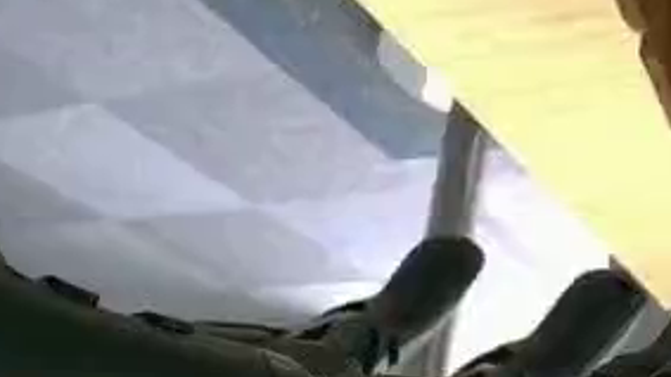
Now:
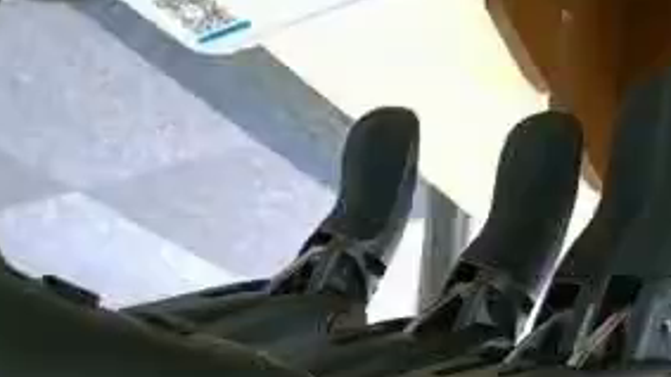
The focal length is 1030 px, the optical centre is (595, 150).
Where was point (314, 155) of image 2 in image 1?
[333, 85]
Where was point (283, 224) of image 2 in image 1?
[298, 150]
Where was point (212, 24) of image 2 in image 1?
out of view
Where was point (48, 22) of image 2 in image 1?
out of view
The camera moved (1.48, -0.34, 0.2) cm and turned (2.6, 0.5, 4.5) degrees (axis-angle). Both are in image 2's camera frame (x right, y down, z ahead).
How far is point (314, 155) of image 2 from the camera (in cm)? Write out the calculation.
Same point in image 1: (333, 85)
Lens distortion: small
Corrected for the turn = (333, 85) rotated by (-2.6, -0.5, -4.5) degrees = (321, 153)
Shift in x = 321 − 314 = 7 px, too small to triangulate
Depth ≈ 201.5 cm
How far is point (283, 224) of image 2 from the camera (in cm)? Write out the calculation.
Same point in image 1: (298, 150)
Lens distortion: small
Corrected for the turn = (298, 150) rotated by (-2.6, -0.5, -4.5) degrees = (291, 221)
Shift in x = 291 − 283 = 8 px, too small to triangulate
Depth ≈ 228.3 cm
